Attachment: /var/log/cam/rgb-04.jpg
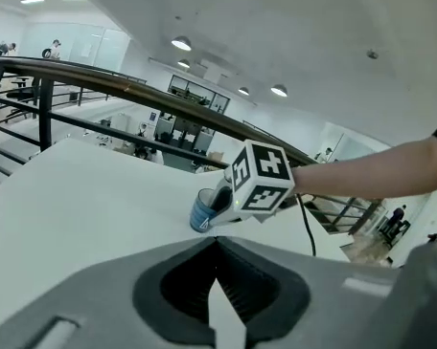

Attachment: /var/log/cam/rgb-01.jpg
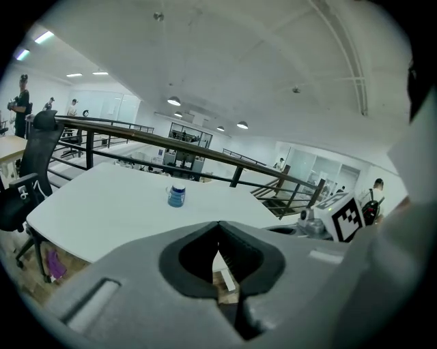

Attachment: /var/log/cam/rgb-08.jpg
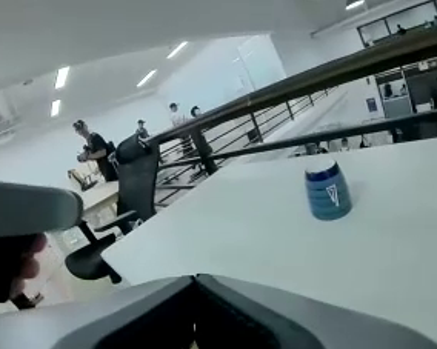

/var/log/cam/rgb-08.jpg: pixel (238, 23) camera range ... 3.787 metres
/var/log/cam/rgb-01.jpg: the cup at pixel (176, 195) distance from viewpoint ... 0.439 metres
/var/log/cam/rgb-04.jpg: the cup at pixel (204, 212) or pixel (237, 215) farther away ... the cup at pixel (204, 212)
